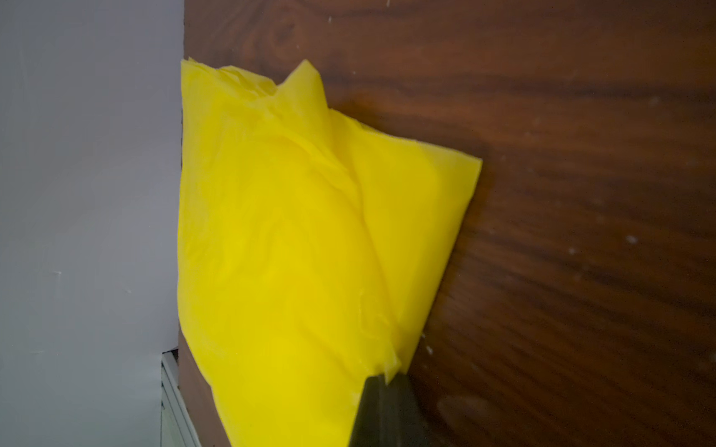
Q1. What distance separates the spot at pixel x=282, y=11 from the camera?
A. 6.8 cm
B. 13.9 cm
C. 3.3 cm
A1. B.

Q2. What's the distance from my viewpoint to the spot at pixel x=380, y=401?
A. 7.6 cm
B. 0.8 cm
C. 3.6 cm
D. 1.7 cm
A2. A.

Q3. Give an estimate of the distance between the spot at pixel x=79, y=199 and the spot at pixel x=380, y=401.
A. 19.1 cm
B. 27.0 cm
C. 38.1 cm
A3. C.

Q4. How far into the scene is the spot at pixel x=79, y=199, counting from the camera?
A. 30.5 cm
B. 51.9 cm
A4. A.

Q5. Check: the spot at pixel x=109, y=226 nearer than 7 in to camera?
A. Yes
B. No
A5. B.

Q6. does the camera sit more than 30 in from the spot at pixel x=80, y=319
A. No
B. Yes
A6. A.

